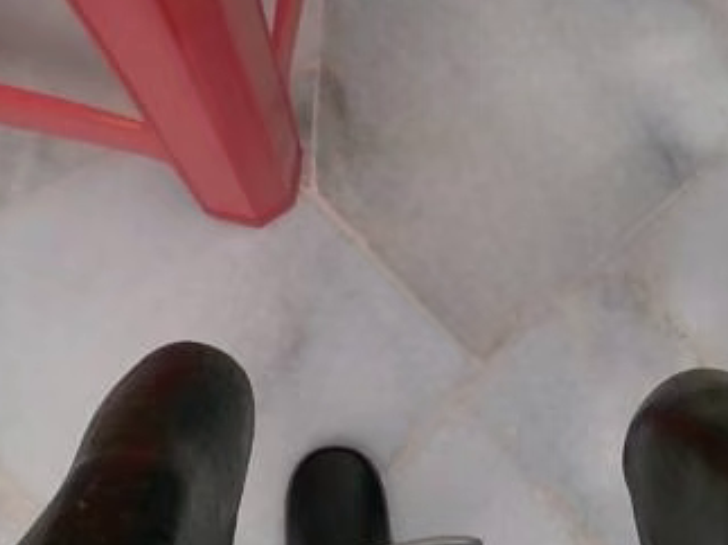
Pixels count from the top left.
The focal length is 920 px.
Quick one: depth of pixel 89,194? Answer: 25.9 inches.
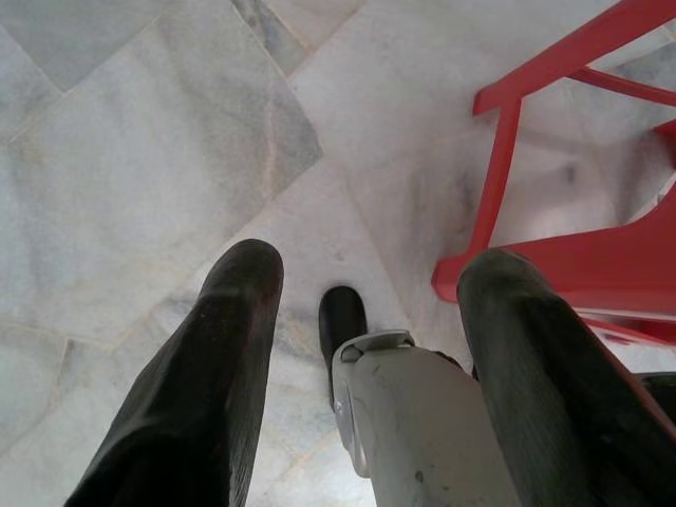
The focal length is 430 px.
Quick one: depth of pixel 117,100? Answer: 25.3 inches.
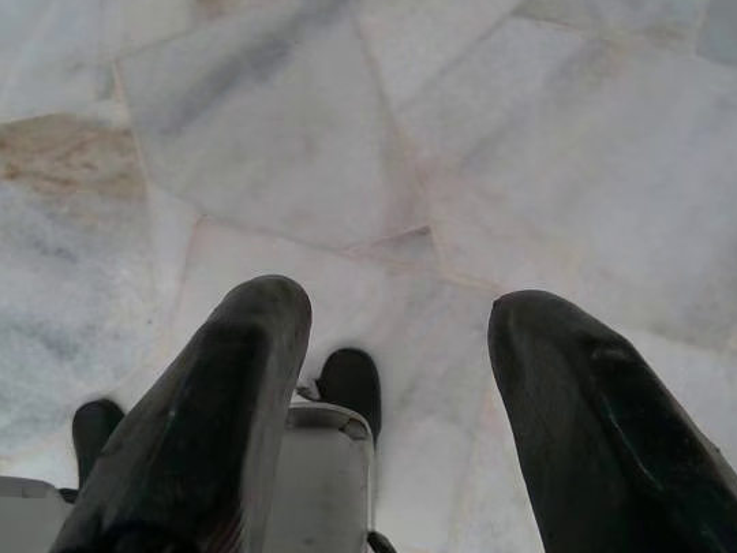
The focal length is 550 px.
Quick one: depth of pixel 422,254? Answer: 26.0 inches.
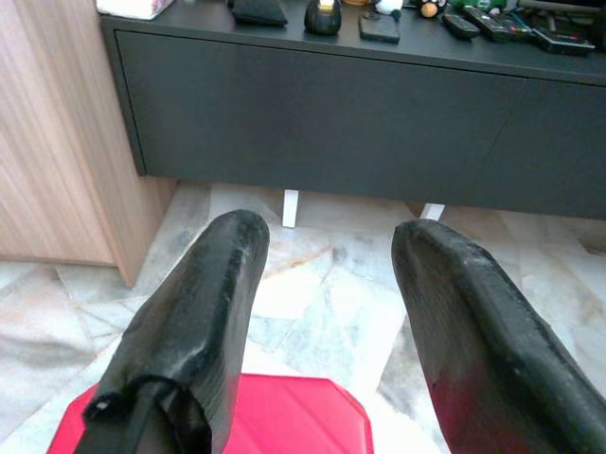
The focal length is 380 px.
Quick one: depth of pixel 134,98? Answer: 30.0 inches.
